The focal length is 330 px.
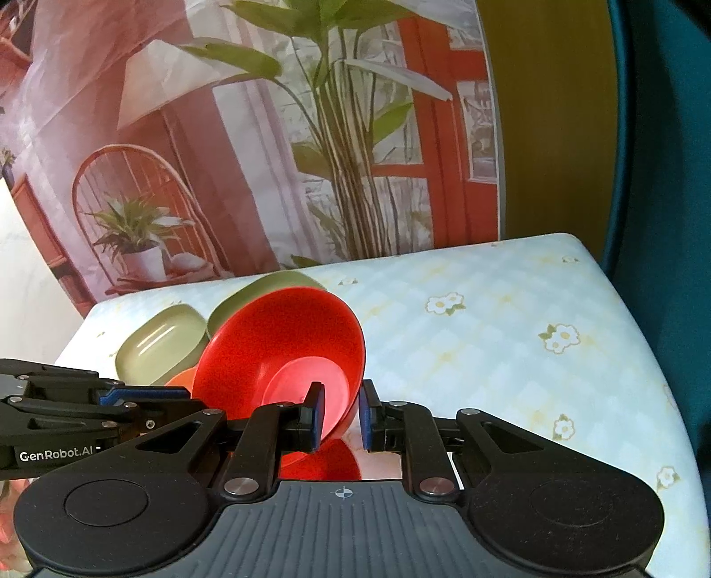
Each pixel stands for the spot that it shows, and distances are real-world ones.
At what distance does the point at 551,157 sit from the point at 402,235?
0.899 feet

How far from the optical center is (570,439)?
20.6 cm

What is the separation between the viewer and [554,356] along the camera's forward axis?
0.882ft

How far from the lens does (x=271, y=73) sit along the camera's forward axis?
37.3 centimetres

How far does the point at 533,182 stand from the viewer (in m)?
0.412

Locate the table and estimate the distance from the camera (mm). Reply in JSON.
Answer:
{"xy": [511, 320], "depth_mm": 319}

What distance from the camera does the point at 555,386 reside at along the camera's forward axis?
9.67 inches

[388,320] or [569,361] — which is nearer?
[569,361]

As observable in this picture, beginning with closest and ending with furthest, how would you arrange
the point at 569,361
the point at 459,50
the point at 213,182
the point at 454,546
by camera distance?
the point at 454,546
the point at 569,361
the point at 459,50
the point at 213,182

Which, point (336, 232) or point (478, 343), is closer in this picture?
point (478, 343)

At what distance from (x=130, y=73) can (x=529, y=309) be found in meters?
0.695

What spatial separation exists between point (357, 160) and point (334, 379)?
36.0cm

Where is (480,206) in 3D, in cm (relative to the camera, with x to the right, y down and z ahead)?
(20.8, -15.5, 44.4)

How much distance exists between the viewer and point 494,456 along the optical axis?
6.4 cm

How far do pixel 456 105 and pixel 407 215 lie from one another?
182 mm

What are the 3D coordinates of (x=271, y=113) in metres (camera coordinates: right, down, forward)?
(-0.099, -0.288, 0.416)

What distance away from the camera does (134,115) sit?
0.430m

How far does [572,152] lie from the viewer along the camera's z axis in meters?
0.380
